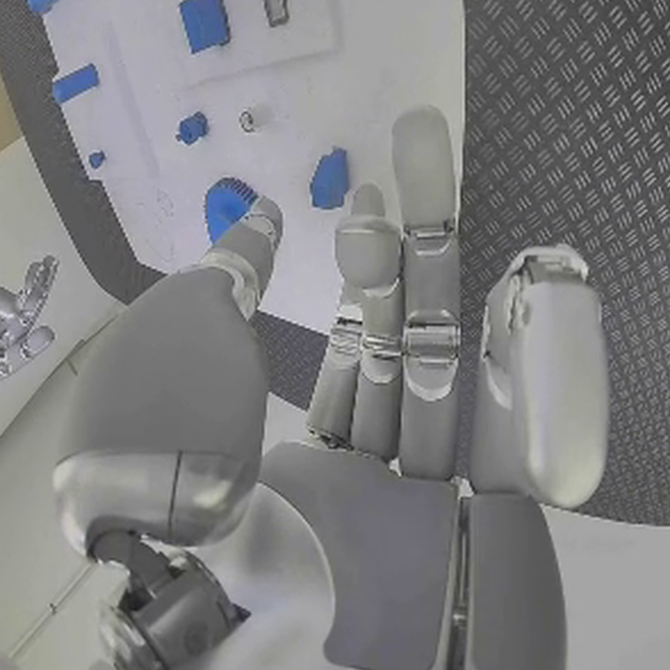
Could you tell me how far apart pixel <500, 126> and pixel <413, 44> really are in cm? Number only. 4.2
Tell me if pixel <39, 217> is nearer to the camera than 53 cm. No.
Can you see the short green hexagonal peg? No.
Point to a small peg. <333, 174>
